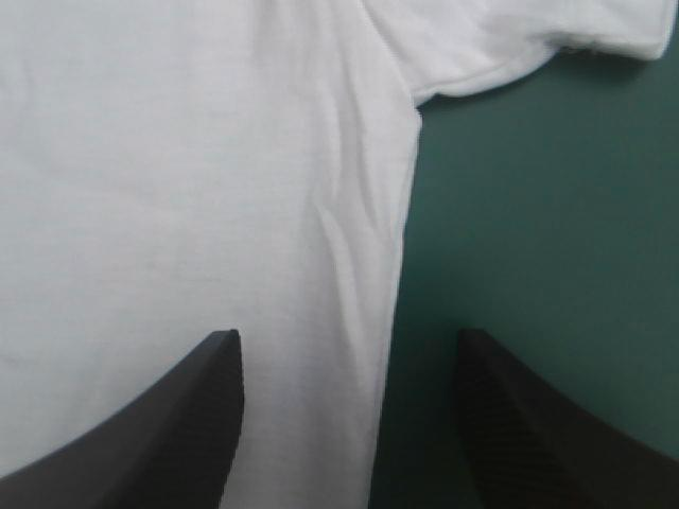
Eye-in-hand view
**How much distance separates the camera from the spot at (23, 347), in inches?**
Approximately 5.6in.

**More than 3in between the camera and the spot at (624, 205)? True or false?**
True.

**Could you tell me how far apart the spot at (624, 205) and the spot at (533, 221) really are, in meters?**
Approximately 0.023m.

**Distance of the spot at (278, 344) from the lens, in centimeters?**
Approximately 13.6cm.

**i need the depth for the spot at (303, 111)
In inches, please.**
Approximately 5.7in.

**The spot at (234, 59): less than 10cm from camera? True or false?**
False.

